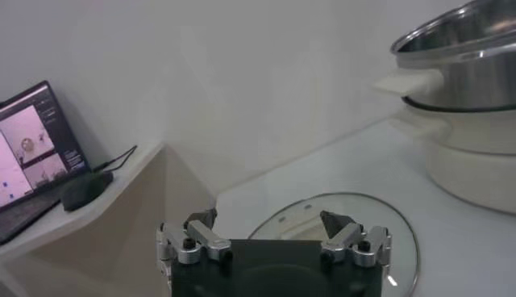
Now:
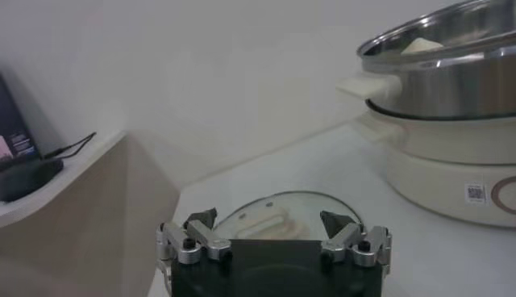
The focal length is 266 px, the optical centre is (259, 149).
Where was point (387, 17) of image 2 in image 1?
[416, 11]
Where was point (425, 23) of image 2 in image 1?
[462, 14]
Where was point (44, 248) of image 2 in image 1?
[95, 256]
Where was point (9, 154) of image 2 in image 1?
[64, 169]
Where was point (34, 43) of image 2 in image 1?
[82, 68]
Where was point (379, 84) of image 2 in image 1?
[418, 79]
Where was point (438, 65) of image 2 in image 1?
[481, 56]
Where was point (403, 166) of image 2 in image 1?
[447, 161]
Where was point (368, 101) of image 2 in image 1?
[405, 98]
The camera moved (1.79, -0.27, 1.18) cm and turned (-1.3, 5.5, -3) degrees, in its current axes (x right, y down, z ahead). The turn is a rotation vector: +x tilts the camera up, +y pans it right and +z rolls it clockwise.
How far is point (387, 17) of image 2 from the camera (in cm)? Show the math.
Same point in image 1: (416, 11)
Lens distortion: small
Corrected for the turn = (416, 11) rotated by (1.3, -5.5, 3) degrees = (392, 18)
Disparity in x = 392 - 387 = 5 px, too small to triangulate
Depth: about 60.7 cm
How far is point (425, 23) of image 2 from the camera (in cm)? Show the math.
Same point in image 1: (462, 14)
Lens distortion: small
Corrected for the turn = (462, 14) rotated by (1.3, -5.5, 3) degrees = (433, 25)
Disparity in x = 433 - 425 = 8 px, too small to triangulate
Depth: about 42.0 cm
